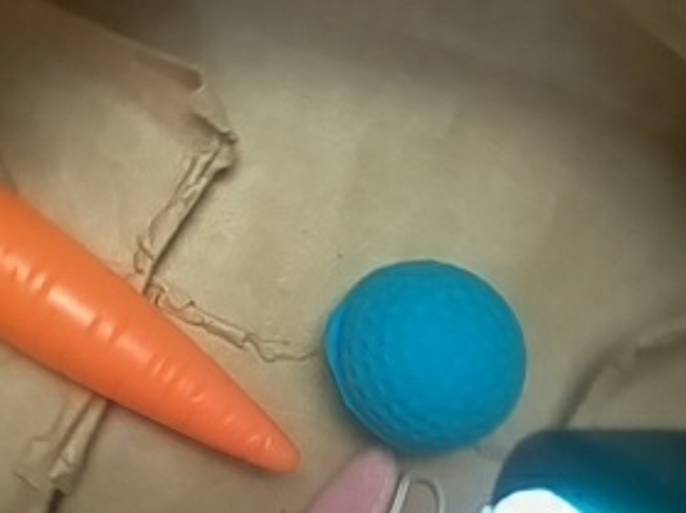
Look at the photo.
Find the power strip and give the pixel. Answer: I'd need a view that shows the power strip, and this one doesn't.
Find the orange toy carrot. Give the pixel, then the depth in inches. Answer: <92, 314>, 6.5 in
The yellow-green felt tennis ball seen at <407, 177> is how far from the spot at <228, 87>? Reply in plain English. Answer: I can't tell, because I don't see any yellow-green felt tennis ball.
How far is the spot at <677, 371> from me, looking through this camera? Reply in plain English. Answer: 8.2 in from the camera.
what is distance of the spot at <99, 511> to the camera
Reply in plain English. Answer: 7.3 in from the camera.
